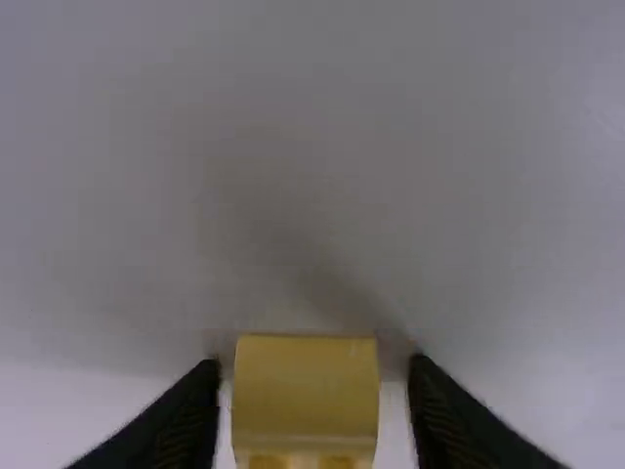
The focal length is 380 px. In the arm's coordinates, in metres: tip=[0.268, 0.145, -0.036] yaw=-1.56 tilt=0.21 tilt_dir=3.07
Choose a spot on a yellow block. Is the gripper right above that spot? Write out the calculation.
Yellow block: pixel (305, 396)
Where the gripper would land: (316, 379)
Offset right in the picture ≈ -0.002 m
Offset up in the picture ≈ 0.013 m, after correcting for the viewing angle (in raw pixels, the point is below the landing spot)
Picture right, in the arm's axes = (cos(yaw), sin(yaw)) = (cos(-1.56), sin(-1.56)) = (0.011, -1.000)
Picture up, in the arm's axes = (-sin(yaw), cos(yaw)) = (1.000, 0.011)
Move = offset right · picture right + offset up · picture up = -0.002 · (0.011, -1.000) + 0.013 · (1.000, 0.011) = (0.013, 0.002) m
New position = tip + move = (0.268, 0.145) + (0.013, 0.002) = (0.281, 0.147) m
Length of the move = √(0.013² + 0.002²) = 0.013 m
Lined up (within 0.02 m)? 0.013 < 0.02, so yes
